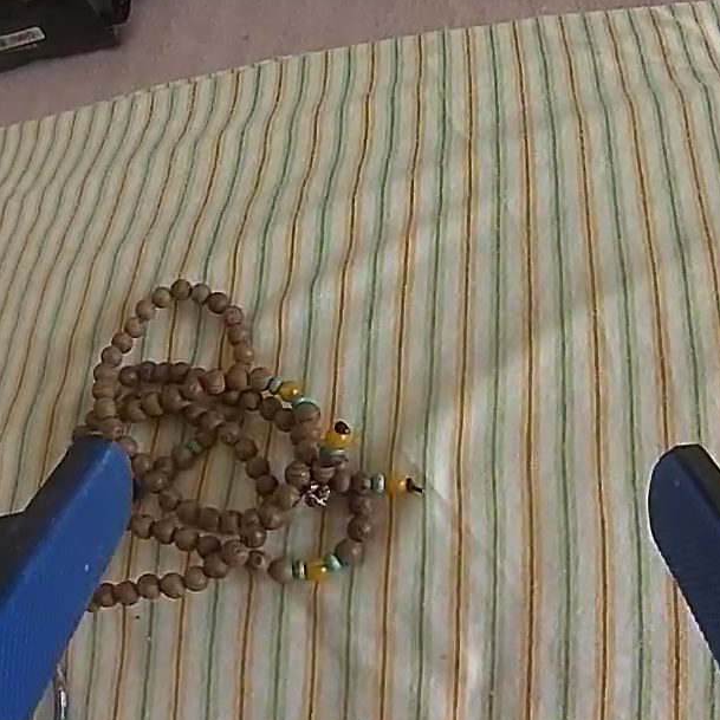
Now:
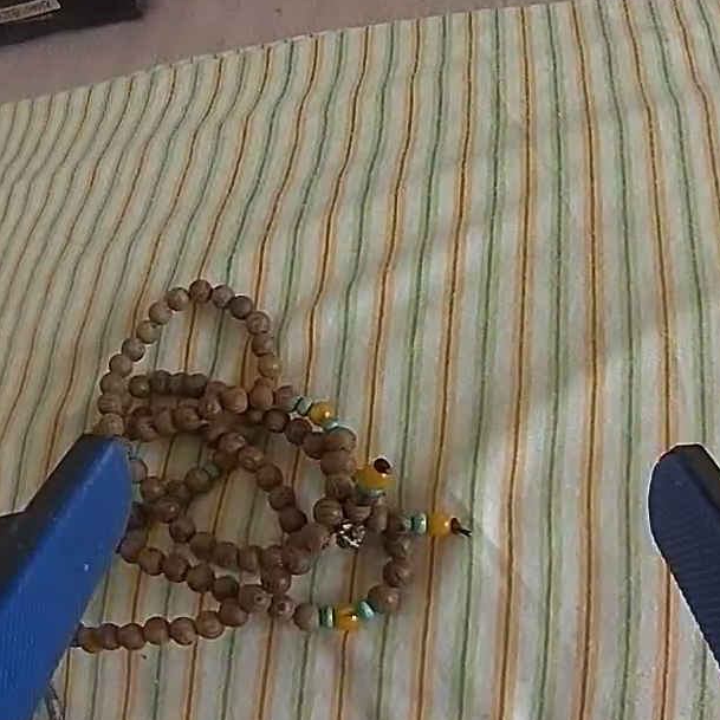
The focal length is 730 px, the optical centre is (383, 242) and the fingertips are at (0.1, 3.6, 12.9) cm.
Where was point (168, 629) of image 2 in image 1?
[159, 584]
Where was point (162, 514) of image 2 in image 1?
[151, 486]
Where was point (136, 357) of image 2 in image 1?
[125, 349]
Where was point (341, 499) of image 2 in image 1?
[308, 462]
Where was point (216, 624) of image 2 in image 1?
[202, 577]
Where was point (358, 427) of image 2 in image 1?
[323, 402]
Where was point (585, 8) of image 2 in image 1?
[525, 27]
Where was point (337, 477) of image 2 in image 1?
[305, 444]
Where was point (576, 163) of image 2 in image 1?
[513, 167]
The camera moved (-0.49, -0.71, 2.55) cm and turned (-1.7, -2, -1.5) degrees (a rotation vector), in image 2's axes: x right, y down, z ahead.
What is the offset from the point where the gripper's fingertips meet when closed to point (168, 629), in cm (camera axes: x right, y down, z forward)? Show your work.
In image 1: (159, 584)
Lens distortion: too large to triangulate
Depth: about 14.1 cm
Right of the camera: about -4.8 cm
Down from the camera: about 8.6 cm
Offset = (right, down, depth) - fingertips = (-4.8, 8.6, 14.1) - (0.1, 3.6, 12.9) = (-4.9, 5.0, 1.2) cm
Would closing now pinch that exact spot? no
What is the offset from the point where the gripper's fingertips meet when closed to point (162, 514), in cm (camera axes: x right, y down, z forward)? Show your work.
In image 1: (151, 486)
Lens distortion: noticeable, but triangulation still works here
Corrected for the turn = (151, 486) rotated by (1.7, 2, 1.5) degrees = (175, 454)
Disparity in y = 454 - 514 = -60 px
Pixels from centre = 454 - 242 = 212 px
Depth = (focal length * move down - pixels from centre * move ahead) / disparity = (730 * (-0.71) - 212 * 2.55) / (-60) = (-518.3 - 540.6) / (-60) = -1058.9 / (-60) = 17.6 cm
Right of the camera: about -5.8 cm
Down from the camera: about 7.2 cm
Offset = (right, down, depth) - fingertips = (-5.8, 7.2, 17.6) - (0.1, 3.6, 12.9) = (-5.9, 3.6, 4.7) cm
Would closing now pinch that exact spot? no
